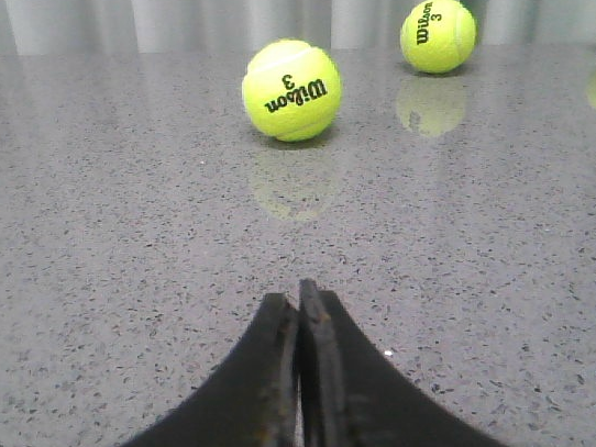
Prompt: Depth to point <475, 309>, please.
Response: around 21.9 cm

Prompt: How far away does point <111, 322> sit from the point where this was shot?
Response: around 22.0 cm

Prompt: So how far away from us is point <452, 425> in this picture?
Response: around 7.0 cm

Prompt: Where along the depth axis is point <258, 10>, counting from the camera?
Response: around 60.3 cm

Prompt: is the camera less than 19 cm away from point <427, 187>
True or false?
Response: false

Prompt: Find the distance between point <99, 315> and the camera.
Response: around 22.3 cm

